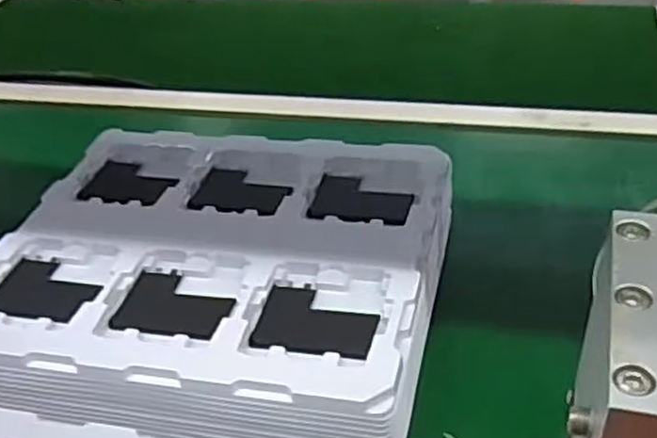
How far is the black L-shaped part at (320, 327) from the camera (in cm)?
46.5
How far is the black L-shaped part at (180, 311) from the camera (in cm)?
48.8
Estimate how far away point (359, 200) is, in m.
0.554
